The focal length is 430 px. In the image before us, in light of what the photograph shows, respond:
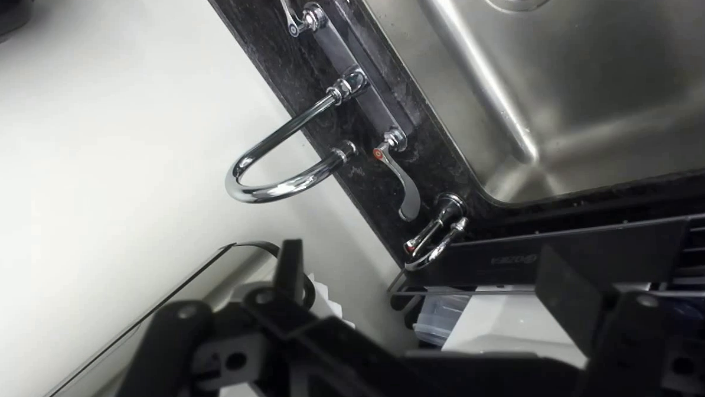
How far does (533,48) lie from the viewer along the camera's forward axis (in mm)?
610

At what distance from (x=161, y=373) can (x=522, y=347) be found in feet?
1.321

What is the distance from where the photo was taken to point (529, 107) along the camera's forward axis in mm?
663

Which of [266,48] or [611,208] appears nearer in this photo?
[611,208]

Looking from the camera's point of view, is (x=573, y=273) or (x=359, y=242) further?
(x=359, y=242)

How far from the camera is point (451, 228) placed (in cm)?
62.6

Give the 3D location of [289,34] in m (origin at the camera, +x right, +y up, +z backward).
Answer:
(-0.092, 0.238, -0.632)

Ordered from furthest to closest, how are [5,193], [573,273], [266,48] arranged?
[266,48]
[5,193]
[573,273]

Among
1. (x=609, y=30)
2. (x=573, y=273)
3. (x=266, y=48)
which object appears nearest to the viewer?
(x=573, y=273)

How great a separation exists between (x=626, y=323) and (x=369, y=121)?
0.571 metres

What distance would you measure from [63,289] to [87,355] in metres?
0.075

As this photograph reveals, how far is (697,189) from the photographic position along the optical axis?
419 mm

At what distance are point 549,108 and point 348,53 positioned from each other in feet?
1.000

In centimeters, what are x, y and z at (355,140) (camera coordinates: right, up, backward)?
(0.4, 8.9, -66.5)

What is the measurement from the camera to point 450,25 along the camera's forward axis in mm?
654

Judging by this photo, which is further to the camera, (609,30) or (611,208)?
(609,30)

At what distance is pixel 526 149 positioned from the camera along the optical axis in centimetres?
68.0

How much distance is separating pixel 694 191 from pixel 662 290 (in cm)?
12.5

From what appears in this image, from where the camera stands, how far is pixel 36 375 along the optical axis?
1.385 ft

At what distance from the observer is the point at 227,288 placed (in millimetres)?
353

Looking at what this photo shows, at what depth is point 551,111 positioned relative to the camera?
645 millimetres

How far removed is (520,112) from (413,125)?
0.173m

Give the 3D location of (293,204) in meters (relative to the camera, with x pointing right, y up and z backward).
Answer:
(-0.086, -0.009, -0.631)
